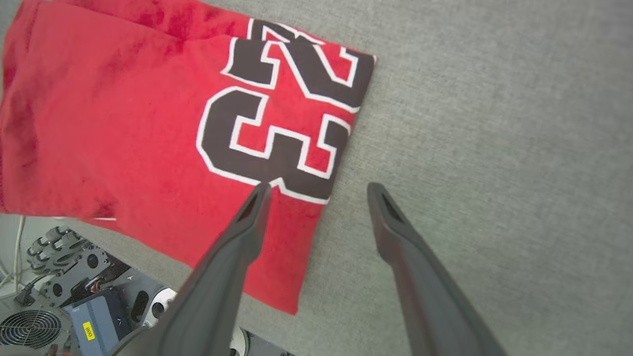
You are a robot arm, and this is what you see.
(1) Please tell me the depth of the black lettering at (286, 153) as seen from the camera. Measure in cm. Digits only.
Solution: 12.2
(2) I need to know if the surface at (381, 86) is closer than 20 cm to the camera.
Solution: Yep.
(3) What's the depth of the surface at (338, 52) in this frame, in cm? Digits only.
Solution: 12.4
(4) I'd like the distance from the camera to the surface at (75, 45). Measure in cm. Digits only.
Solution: 13.9
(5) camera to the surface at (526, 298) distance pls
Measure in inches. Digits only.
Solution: 5.1
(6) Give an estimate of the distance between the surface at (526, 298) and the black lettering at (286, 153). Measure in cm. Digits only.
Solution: 15.5
